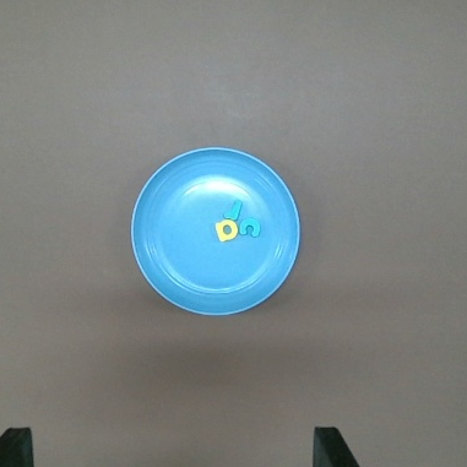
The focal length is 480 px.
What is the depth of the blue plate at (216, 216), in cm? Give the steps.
Real span: about 19.7 cm
Edges: (156, 172), (275, 290)
Span in pixels = sqrt((275 - 156)^2 + (290 - 172)^2) = 168 px
Distance = focal length * real span / span in pixels = 480 * 19.7 / 168 = 56.3 cm
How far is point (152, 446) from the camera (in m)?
0.62
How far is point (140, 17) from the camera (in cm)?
54.7
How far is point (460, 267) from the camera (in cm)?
57.0
